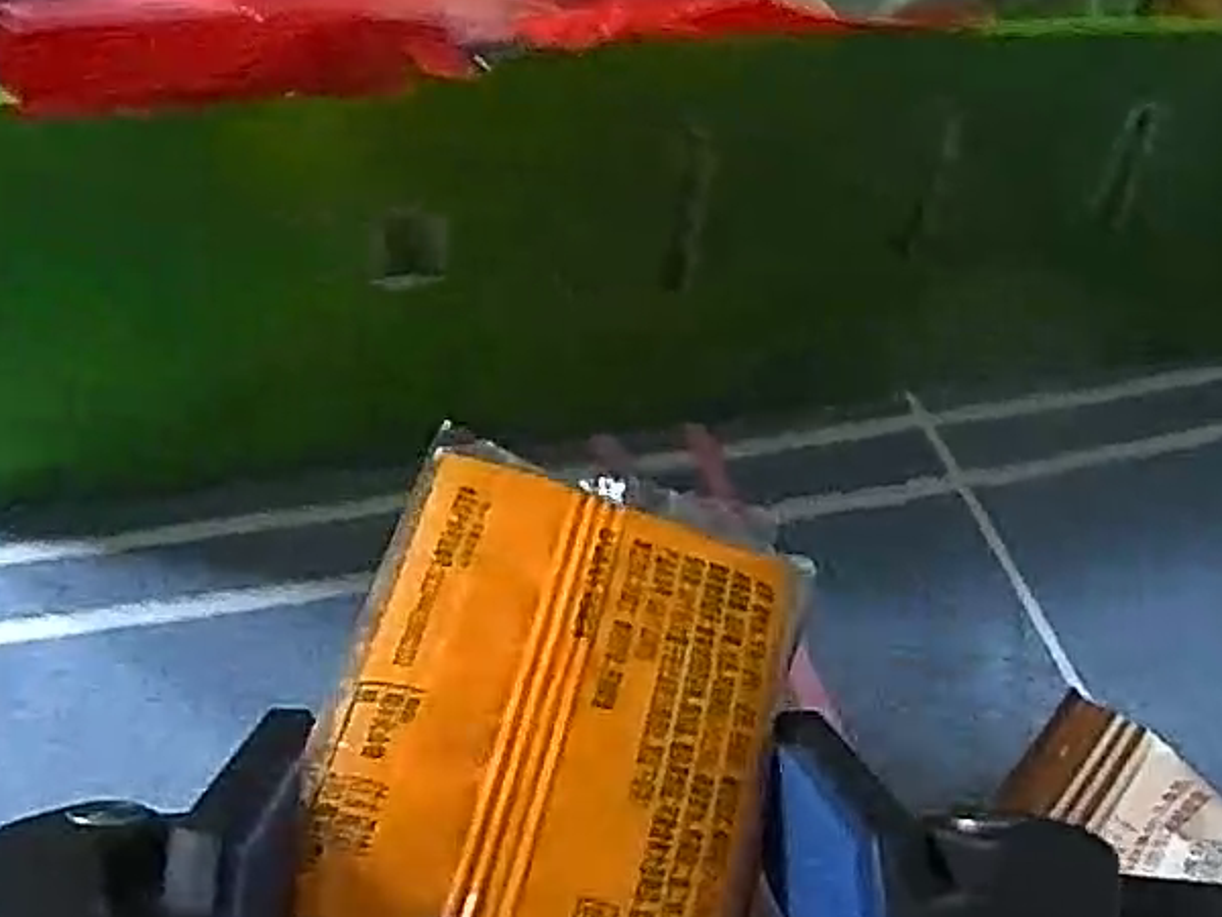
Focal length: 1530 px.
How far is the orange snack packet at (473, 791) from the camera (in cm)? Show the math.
Physical size: about 3.9 cm
Edge pixels: (305, 762), (759, 841)
Size in pixels = sqrt((759 - 305)^2 + (841 - 762)^2) = 461 px
Distance = focal length * physical size / size in pixels = 1530 * 3.9 / 461 = 12.9 cm
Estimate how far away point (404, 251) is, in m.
0.193
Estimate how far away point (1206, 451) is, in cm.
23.1
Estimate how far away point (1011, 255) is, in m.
0.221
